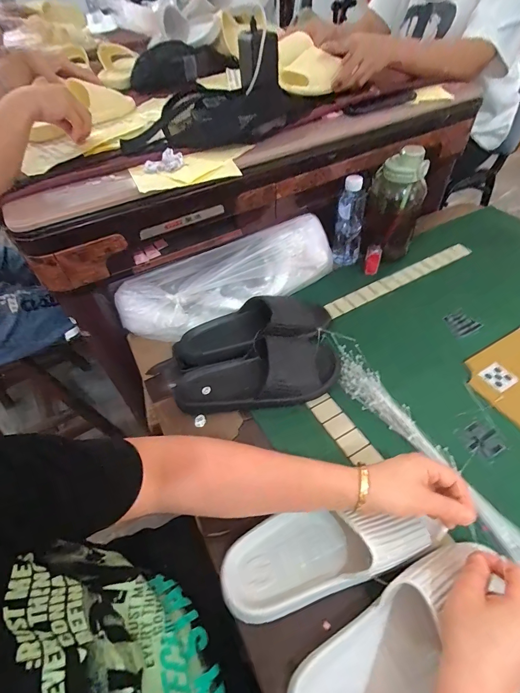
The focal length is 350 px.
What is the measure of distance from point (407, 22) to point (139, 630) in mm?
1525

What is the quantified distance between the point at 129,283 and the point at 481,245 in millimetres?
800

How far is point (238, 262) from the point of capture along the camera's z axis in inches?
26.14

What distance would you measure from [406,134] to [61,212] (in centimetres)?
68.4

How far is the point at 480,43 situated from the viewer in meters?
0.822

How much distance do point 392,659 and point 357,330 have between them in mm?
465

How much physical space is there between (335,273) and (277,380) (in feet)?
1.153

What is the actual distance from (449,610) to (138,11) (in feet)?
6.654

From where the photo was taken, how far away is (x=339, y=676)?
32.9cm

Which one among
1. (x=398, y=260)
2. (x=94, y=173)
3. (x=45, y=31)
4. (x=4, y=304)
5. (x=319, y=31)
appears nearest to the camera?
(x=94, y=173)

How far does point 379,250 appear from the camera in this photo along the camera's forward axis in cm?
73.5

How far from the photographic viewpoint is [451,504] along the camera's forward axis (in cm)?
35.2

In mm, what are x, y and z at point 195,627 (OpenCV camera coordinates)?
(-73, 319, 396)

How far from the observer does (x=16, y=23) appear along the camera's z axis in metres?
1.168

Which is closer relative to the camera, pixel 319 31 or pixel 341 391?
pixel 341 391

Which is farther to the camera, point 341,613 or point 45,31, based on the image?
point 45,31

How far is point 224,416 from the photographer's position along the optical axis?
54.2 cm

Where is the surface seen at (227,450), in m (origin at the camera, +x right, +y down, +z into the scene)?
(-0.035, 0.113, 0.382)

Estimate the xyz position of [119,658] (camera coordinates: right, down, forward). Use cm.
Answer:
(-10.5, 23.4, 26.2)

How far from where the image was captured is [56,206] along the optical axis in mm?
481

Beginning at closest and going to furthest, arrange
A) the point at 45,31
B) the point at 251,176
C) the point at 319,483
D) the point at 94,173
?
1. the point at 319,483
2. the point at 94,173
3. the point at 251,176
4. the point at 45,31

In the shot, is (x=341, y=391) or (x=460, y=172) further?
(x=460, y=172)

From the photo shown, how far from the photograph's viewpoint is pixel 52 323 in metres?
0.756
